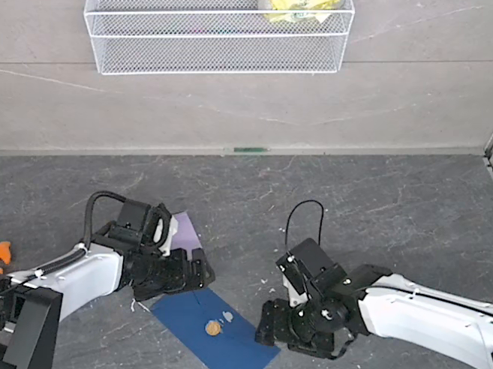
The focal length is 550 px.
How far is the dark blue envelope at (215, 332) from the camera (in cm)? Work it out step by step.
Opposite edges: (191, 357), (239, 308)
Physical size ≈ 12.1 cm
Size in the image = √((239 − 191)² + (357 − 308)²) = 69 px
Depth = focal length × physical size ÷ size in the image = 550 × 12.1 ÷ 69 = 96.4 cm
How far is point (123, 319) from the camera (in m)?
0.974
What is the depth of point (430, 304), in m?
0.582
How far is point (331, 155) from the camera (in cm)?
124.9
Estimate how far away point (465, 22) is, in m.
1.018
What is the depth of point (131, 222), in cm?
79.5
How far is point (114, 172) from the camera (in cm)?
120.1
